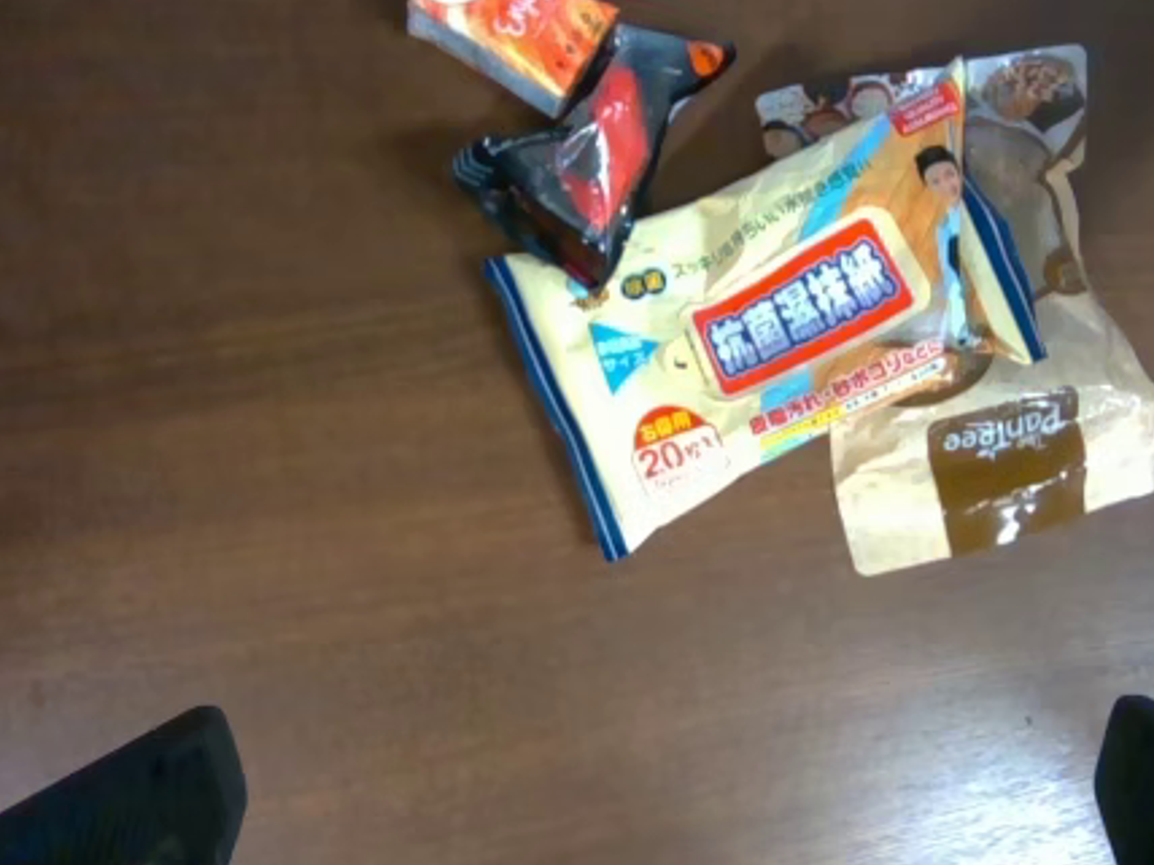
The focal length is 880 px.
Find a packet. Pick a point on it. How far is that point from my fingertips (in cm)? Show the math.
Where the fingertips would meet: at (666, 750), depth ≈ 9.5 cm
Packet: at (777, 319), depth ≈ 35.7 cm
Forward = object depth - fingertip depth = 35.7 - 9.5 = 26.2 cm
Right of the fingertips ≈ 4.3 cm
Down from the fingertips ≈ -8.3 cm
Distance = √(forward² + right² + down²) = √(26.2² + 4.3² + (-8.3)²) = 27.8 cm
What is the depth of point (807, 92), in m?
0.41
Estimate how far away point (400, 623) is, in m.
0.36
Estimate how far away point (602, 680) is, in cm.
37.8
